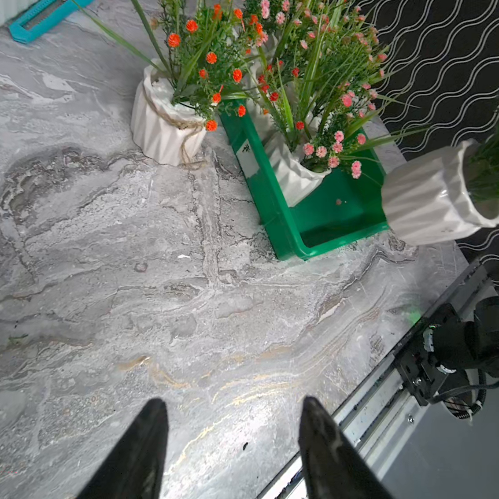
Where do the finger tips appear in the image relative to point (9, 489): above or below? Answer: The finger tips appear above point (9, 489) in the image.
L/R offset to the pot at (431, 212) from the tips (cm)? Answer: That's 19.9 cm right.
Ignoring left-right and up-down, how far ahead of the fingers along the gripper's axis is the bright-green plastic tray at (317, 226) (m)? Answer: Looks like 0.366 m.
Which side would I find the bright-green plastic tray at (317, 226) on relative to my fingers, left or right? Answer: Easy: right.
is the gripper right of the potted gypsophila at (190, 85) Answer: yes
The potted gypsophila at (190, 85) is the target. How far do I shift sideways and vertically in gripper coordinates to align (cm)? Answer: Go 4.5 cm left and 9.2 cm up.
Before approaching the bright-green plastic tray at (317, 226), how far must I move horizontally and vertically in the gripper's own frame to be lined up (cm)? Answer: You'd move 12.8 cm right and 9.0 cm down.
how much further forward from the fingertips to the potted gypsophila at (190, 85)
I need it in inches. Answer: Something like 10.8 in.
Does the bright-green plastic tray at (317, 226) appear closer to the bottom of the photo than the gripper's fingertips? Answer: No.
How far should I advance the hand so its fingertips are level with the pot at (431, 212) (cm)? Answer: Still 22.0 cm.
